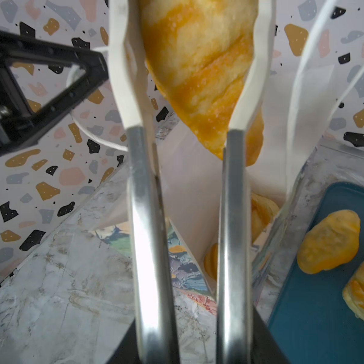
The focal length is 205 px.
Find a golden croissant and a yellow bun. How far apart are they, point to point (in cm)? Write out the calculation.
Golden croissant: at (200, 63), depth ~ 9.9 cm
Yellow bun: at (329, 243), depth ~ 30.6 cm
Difference in the image plane ~ 24.2 cm
Depth difference = 30.6 - 9.9 = 20.7 cm
Straight-line distance = sqrt(difference in the image plane**2 + depth difference**2) = sqrt(24.2**2 + 20.7**2) = 31.8 cm
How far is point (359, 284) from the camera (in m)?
0.273
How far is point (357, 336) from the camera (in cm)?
27.2
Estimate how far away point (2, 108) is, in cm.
11.6
